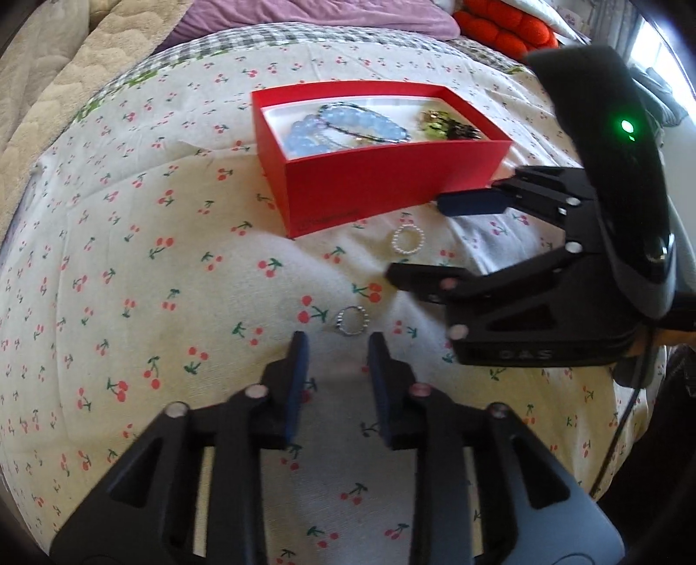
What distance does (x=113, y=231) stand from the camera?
142 mm

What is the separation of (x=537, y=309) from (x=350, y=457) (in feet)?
0.325

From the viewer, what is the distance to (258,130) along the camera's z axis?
0.161m

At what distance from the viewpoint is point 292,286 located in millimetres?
136

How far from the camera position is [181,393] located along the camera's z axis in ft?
0.343

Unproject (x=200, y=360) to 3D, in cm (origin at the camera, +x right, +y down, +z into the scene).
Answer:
(-6.6, 4.2, 11.3)

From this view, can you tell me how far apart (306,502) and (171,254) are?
0.490ft

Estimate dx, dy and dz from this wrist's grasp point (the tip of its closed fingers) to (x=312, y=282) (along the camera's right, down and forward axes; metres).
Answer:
(-0.012, -0.031, 0.009)

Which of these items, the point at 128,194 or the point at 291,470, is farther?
the point at 128,194

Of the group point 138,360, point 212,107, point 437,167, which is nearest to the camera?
point 138,360

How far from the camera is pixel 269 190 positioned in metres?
0.169

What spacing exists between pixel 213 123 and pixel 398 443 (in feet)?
0.835

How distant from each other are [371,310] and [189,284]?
0.324 ft

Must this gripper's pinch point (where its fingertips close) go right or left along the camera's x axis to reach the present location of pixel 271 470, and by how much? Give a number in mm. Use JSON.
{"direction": "left", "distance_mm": 29}

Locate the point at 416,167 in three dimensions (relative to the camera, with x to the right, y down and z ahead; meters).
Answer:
(0.047, -0.062, 0.143)

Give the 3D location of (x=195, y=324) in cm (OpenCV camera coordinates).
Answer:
(-7.2, 2.5, 12.1)

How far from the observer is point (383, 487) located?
0.299 ft

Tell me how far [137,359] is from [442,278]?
0.163 m

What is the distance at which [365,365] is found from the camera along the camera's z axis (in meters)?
0.123

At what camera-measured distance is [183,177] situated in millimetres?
166

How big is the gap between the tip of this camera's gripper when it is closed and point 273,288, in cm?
4.2

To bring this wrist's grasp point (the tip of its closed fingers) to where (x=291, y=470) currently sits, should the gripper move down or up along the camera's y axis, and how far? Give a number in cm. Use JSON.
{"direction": "down", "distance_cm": 5.3}

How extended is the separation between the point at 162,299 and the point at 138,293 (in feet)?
0.064

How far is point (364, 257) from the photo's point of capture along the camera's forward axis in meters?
0.154

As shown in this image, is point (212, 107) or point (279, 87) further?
point (212, 107)

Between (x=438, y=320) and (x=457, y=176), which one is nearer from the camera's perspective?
(x=438, y=320)

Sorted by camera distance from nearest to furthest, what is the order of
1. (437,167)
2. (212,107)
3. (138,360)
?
(138,360) → (437,167) → (212,107)
